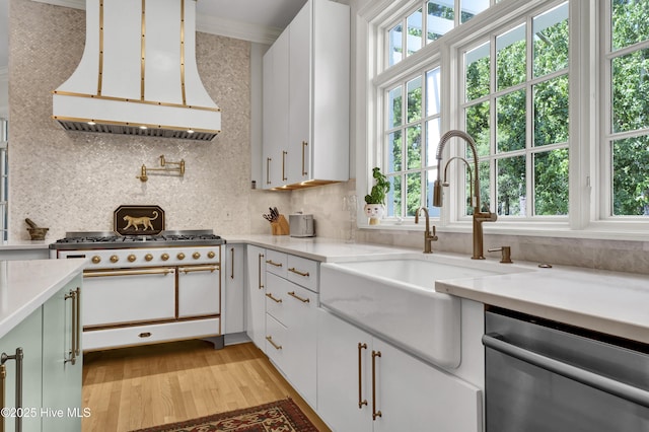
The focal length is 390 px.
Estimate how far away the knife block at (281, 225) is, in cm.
389.5
